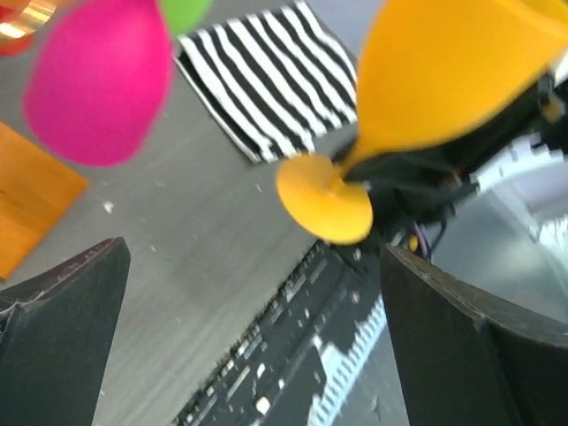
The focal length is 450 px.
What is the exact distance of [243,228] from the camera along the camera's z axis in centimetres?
52.9

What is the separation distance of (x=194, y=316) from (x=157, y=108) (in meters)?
0.249

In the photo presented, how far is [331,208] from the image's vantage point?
30.1 cm

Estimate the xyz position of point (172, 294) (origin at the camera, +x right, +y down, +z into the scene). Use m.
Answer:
(-0.114, 0.083, 0.457)

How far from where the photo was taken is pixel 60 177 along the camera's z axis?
0.423m

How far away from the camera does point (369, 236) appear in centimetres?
60.7

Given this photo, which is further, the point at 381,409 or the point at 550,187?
the point at 550,187

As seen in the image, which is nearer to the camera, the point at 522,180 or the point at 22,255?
the point at 22,255

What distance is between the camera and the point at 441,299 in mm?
102

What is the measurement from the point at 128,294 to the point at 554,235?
76.9 cm

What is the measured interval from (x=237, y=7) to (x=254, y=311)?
1.510ft

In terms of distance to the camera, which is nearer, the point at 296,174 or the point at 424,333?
the point at 424,333

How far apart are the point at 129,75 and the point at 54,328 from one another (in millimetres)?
182

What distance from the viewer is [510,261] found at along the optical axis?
0.761 meters

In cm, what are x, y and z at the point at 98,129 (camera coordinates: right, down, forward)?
(-11.1, -5.0, 26.2)

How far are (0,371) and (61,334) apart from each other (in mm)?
23

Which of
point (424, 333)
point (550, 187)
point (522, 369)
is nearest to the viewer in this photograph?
point (522, 369)

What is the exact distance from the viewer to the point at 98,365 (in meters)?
0.122

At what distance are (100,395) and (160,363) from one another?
5.9 cm

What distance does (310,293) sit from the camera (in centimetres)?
54.0

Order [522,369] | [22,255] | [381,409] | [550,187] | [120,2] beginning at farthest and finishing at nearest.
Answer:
[550,187]
[381,409]
[22,255]
[120,2]
[522,369]

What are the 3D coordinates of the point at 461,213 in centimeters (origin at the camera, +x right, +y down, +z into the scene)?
(28.7, 0.1, 74.6)

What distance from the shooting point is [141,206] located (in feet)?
1.561
